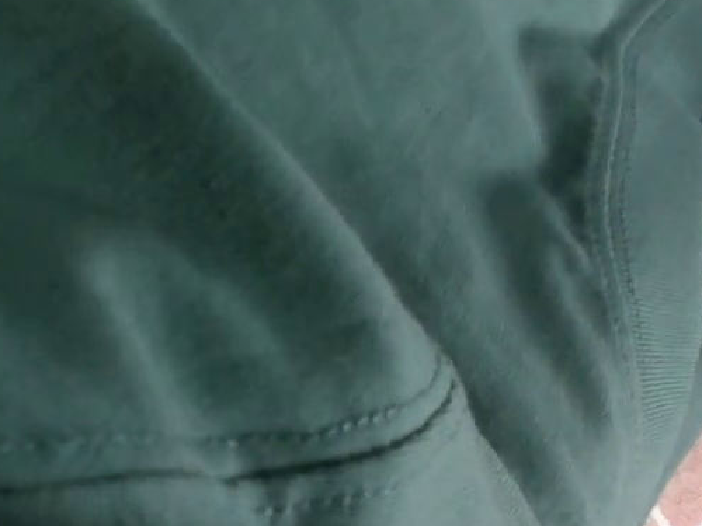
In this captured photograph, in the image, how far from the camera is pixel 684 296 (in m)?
0.270

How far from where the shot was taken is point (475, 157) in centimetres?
24.5

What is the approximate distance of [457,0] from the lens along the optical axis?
243mm

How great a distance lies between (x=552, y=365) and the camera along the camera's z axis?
0.248m

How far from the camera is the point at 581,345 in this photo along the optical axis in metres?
0.250

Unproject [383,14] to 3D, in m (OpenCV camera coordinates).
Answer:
(0.006, -0.045, 0.234)

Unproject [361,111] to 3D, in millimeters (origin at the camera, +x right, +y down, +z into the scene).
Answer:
(2, -27, 232)

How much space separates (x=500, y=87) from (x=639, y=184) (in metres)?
0.036

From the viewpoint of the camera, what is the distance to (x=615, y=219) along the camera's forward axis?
0.258 meters

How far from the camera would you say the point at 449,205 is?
24.1cm

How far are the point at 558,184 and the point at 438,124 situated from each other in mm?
30

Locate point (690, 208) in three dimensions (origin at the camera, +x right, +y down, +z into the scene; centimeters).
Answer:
(6.9, -1.1, 27.0)

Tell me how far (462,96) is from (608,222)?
0.040m

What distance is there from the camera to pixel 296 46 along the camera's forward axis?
225 mm

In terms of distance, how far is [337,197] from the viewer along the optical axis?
22.7 centimetres
